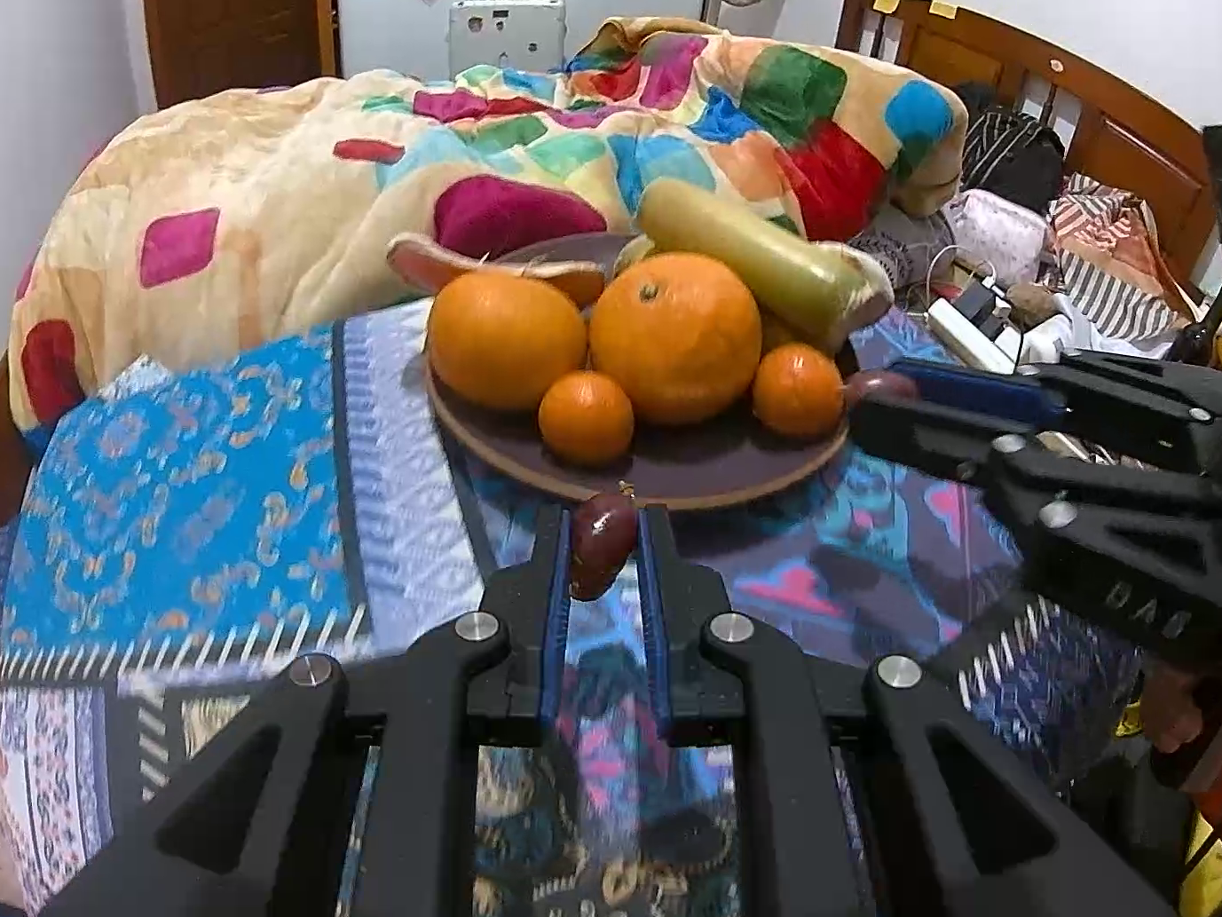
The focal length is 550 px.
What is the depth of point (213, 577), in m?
0.15
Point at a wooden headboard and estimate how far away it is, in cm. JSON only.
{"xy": [952, 42], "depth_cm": 100.5}
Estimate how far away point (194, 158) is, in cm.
45.6
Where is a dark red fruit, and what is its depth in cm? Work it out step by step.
Position in the image: (603, 523)
Edges: (603, 493), (603, 593)
Size in pixels = 593 - 493 = 100 px
Actual size ≈ 2.4 cm
Distance from the camera = focal length · actual size / size in pixels = 550 · 2.4 / 100 = 13.2 cm
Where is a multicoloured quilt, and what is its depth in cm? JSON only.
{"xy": [232, 222], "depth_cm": 40.1}
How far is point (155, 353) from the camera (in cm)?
36.4
